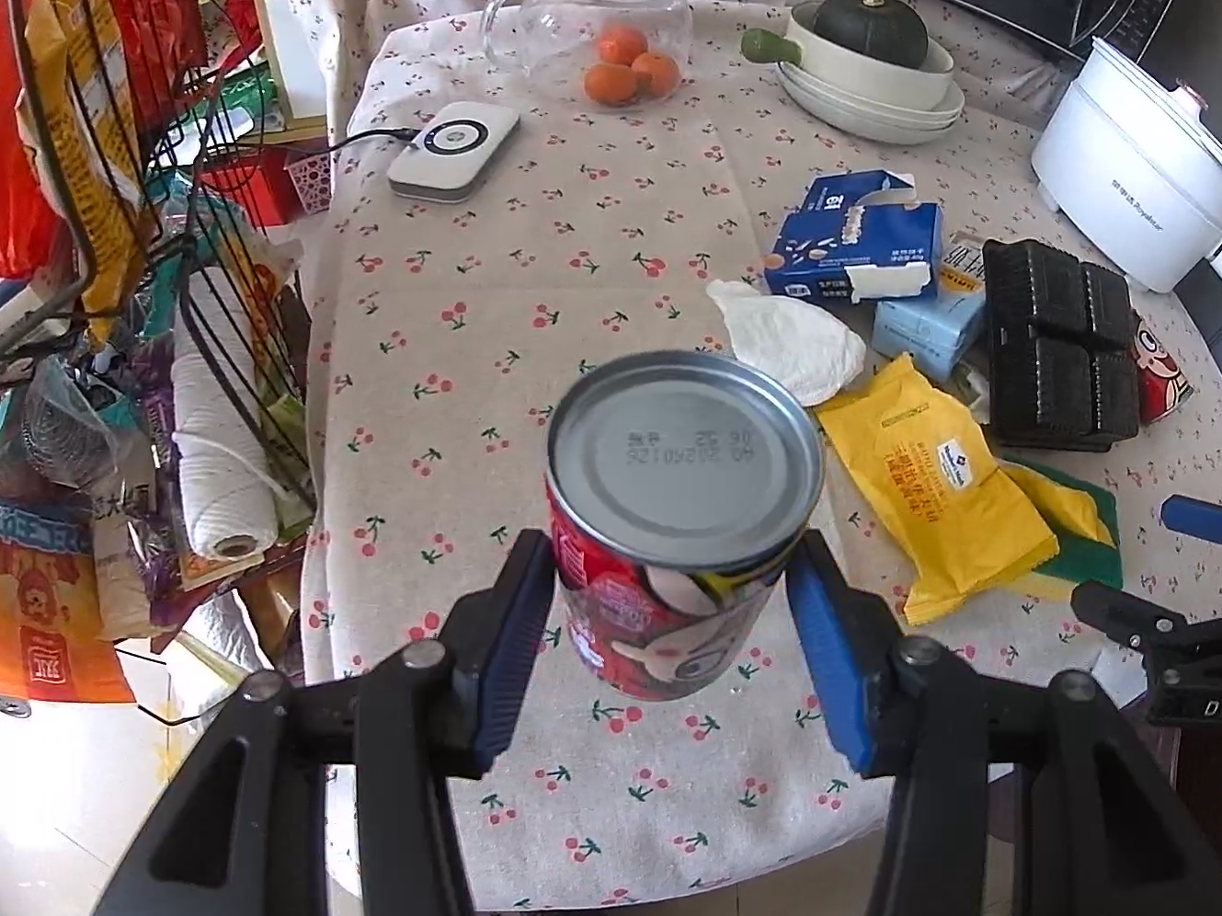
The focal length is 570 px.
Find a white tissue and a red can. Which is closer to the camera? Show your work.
White tissue: at (792, 339), depth: about 25.5 cm
Red can: at (684, 476), depth: about 10.2 cm
Compare the depths: 10.2 < 25.5
Closer: red can
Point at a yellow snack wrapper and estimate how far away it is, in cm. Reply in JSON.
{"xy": [914, 452], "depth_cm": 24.3}
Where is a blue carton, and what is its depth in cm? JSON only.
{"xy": [863, 240], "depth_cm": 27.0}
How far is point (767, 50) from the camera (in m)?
0.371
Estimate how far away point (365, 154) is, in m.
0.316
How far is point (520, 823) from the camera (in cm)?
15.5
